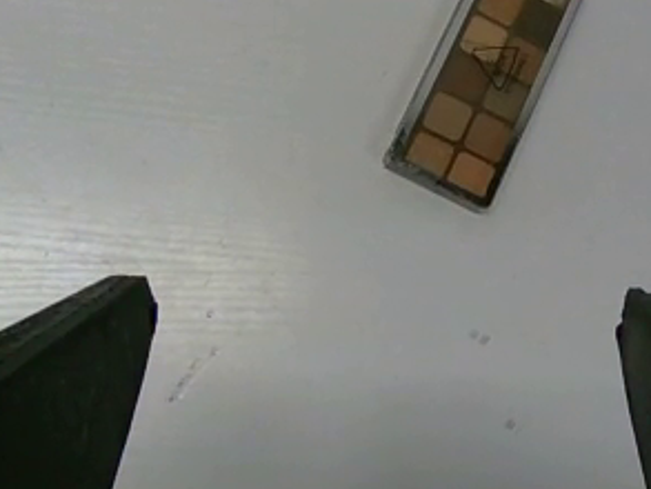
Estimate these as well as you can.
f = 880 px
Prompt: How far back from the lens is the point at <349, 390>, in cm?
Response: about 37.8 cm

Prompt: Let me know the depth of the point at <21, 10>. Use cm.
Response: about 38.3 cm

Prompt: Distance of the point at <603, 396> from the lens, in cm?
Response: about 38.7 cm

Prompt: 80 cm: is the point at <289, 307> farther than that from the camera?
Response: no

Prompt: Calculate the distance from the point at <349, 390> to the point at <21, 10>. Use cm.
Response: about 21.5 cm

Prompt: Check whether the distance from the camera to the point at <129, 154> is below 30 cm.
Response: no

